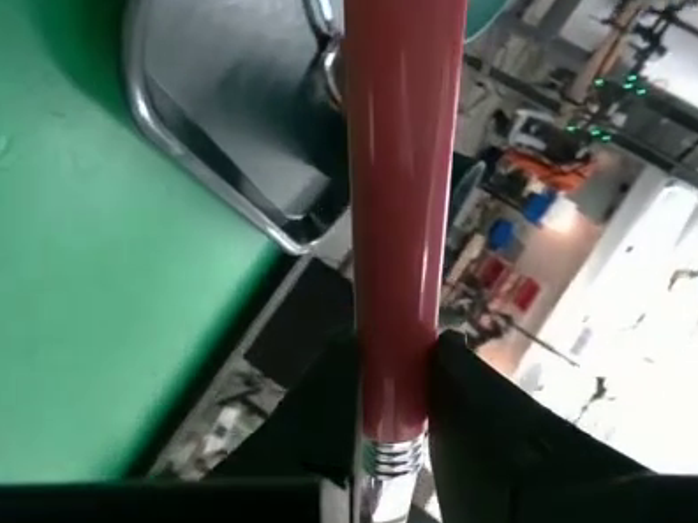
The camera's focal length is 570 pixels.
Q1. Which one is closer to the lens, the spot at (277, 273) or the spot at (524, 344), in this image?
A: the spot at (277, 273)
B: the spot at (524, 344)
A1. A

Q2. Distance, the spot at (684, 210) to the spot at (446, 442)?
A: 254.2 cm
B: 376.5 cm
A2. B

Q3. By what amount is the spot at (152, 257) deeper than the spot at (446, 442)?
A: 8.3 cm
B: 13.8 cm
C: 22.9 cm
A3. C

Q4. How far is the spot at (616, 337) from the spot at (524, 344)?
A: 13.1 cm
B: 54.0 cm
C: 26.6 cm
D: 109.4 cm
A4. B

Q5. distance from camera to the spot at (616, 337)?
A: 341.3 cm
B: 209.0 cm
A5. A

Q6. From the camera's viewpoint, is the spot at (684, 210) closer in than the spot at (32, 411)?
A: Yes
B: No
A6. B

